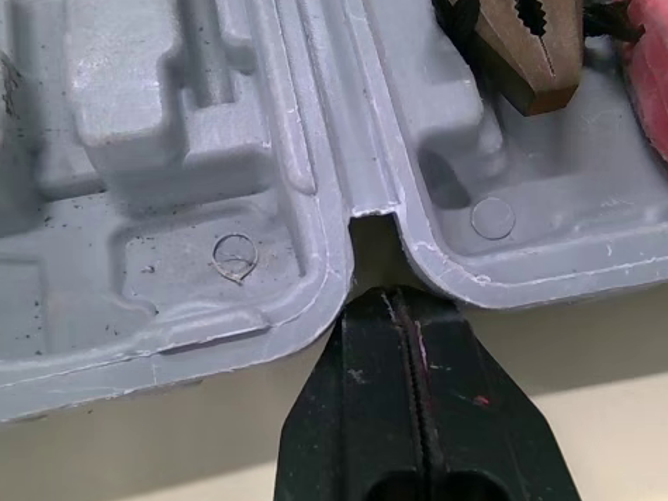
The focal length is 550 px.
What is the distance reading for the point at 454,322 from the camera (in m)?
0.076

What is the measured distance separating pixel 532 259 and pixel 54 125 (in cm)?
8.9

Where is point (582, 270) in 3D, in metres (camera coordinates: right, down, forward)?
(0.037, 0.003, 0.081)

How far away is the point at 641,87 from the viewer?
102mm

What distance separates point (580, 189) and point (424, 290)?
0.042 metres

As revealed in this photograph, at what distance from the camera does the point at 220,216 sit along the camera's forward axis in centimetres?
10.3

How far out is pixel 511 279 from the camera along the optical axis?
0.262ft

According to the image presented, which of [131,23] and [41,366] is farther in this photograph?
[131,23]

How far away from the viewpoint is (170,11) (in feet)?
0.321

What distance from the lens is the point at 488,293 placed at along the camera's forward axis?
0.257 ft

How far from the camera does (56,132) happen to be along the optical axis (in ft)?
0.343

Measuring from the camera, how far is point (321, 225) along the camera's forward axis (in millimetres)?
82

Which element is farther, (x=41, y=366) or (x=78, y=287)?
(x=78, y=287)

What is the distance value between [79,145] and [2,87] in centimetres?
1.5

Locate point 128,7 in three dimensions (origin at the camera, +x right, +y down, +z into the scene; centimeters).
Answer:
(-3.6, -4.3, 9.8)

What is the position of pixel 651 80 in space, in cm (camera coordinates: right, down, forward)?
(5.8, -3.1, 9.9)

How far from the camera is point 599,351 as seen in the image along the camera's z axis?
0.101m

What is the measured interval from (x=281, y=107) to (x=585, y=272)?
0.054 metres

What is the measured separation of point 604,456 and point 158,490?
7.9 centimetres

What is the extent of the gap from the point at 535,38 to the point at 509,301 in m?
0.046
